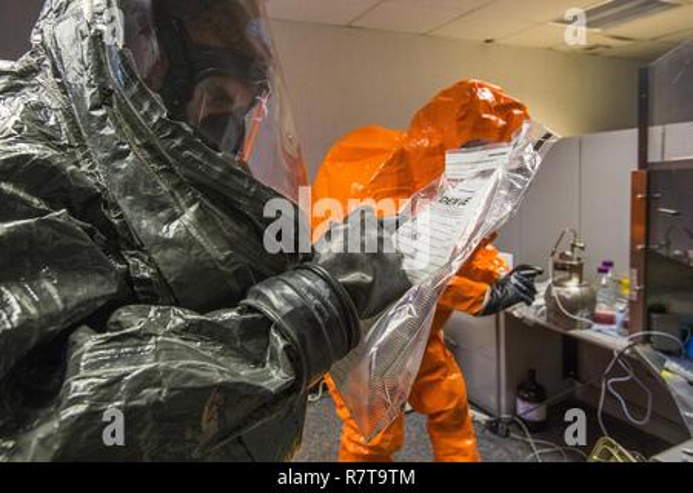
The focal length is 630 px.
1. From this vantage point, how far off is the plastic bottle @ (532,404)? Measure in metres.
2.21
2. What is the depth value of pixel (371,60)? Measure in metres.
2.80
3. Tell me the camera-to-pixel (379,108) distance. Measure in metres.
2.83
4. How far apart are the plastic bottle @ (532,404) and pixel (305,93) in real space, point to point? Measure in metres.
1.53
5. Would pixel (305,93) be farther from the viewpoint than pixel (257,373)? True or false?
True.
